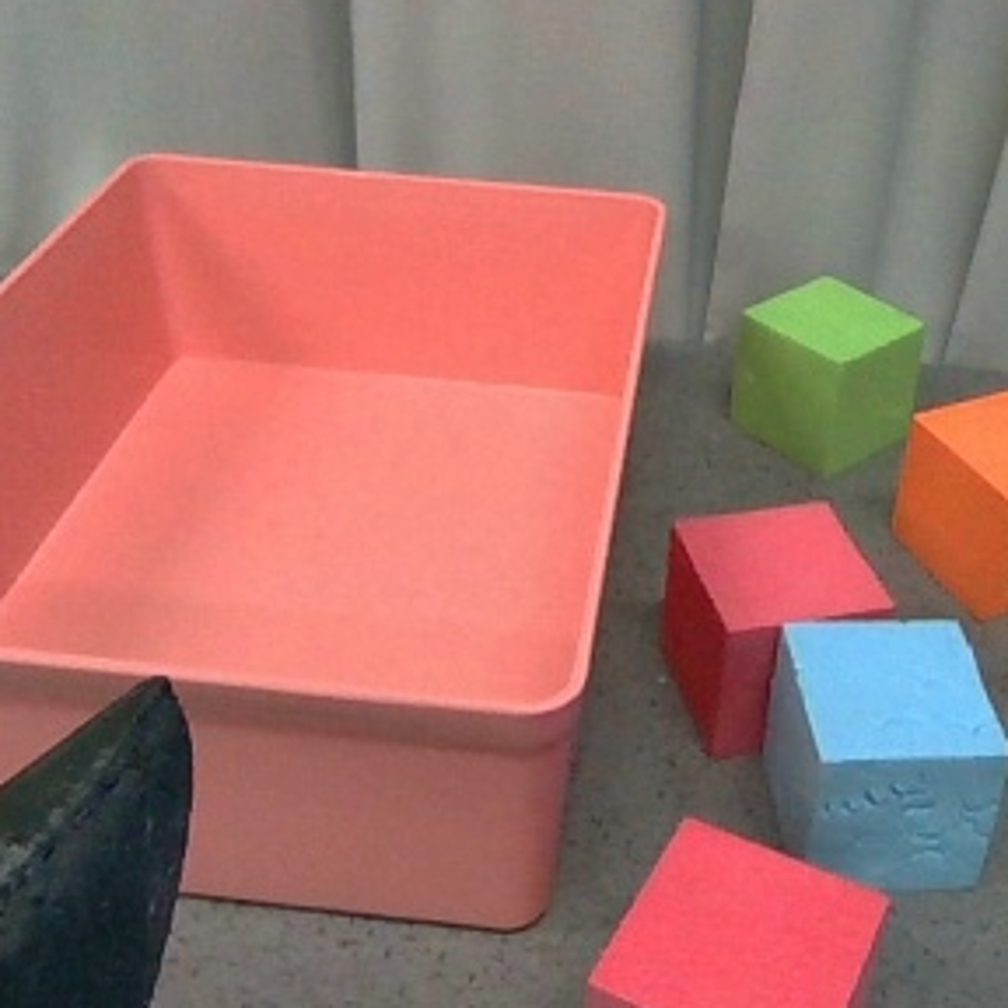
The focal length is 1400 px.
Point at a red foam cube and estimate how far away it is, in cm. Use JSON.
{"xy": [768, 617], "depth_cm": 45.0}
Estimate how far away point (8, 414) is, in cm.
52.0
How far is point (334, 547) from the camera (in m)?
0.56
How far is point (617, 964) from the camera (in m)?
0.34
